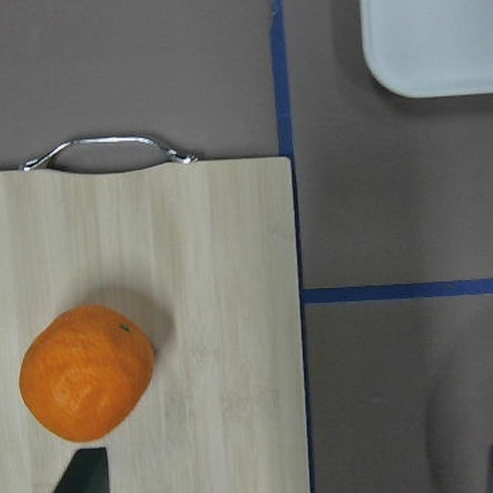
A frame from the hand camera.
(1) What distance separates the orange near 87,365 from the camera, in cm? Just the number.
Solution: 31.7
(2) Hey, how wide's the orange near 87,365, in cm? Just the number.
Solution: 6.9
